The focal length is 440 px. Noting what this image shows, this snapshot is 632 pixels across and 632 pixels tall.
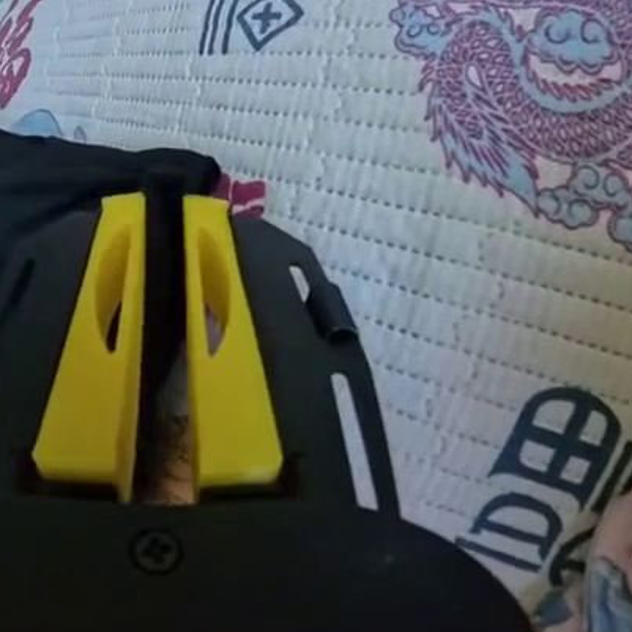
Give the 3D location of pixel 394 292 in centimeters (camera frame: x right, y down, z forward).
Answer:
(2.6, -0.7, 15.0)

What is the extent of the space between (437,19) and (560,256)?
0.086 metres

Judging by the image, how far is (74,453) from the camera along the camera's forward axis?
2.32 inches

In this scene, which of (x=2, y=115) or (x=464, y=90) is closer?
(x=464, y=90)

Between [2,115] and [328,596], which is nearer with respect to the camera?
[328,596]

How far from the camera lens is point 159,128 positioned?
186 mm

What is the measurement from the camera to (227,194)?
0.569 feet

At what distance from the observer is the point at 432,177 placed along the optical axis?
141mm

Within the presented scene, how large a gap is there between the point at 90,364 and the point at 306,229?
0.105 metres

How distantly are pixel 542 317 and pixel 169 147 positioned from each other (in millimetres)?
166

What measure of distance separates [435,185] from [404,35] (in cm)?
5.4

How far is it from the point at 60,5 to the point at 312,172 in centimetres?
23.4

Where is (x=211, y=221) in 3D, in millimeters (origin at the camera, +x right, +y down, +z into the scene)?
(-25, -23, 104)

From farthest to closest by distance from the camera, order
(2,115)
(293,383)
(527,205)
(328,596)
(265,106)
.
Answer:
(2,115) > (265,106) > (527,205) > (293,383) > (328,596)

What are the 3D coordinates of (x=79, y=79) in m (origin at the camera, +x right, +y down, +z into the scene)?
(-0.136, -0.139, 0.210)

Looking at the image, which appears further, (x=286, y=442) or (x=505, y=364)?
(x=505, y=364)

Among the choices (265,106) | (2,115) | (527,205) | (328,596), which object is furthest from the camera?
(2,115)

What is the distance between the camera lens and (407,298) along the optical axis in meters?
0.148

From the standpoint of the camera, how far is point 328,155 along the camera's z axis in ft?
0.506

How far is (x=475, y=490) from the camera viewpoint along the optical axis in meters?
0.144

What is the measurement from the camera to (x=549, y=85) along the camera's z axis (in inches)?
4.83

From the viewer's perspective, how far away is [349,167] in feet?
0.495

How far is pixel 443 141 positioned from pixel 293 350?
0.094m
